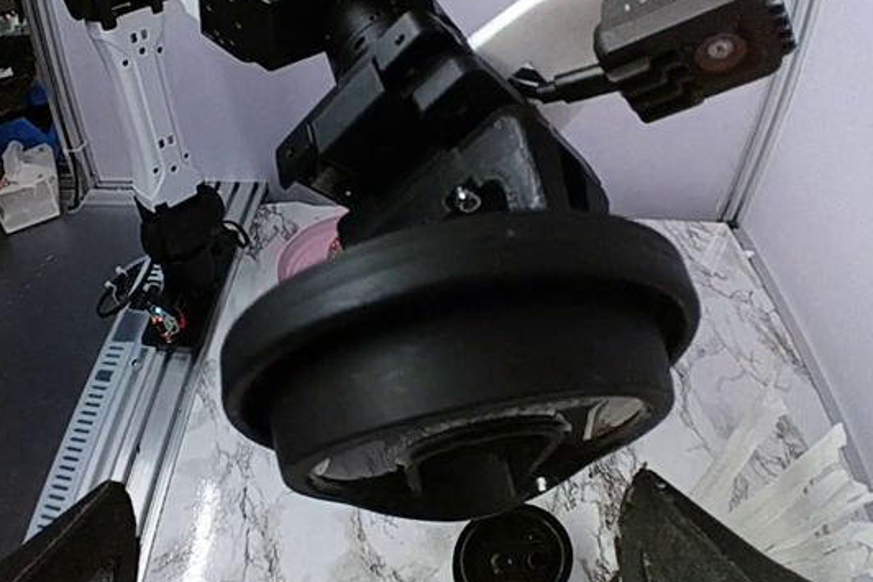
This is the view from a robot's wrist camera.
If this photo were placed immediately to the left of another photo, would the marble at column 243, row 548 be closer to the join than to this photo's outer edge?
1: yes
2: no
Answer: 2: no
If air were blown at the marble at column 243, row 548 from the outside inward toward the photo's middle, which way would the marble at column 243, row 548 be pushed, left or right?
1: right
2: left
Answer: 1: right
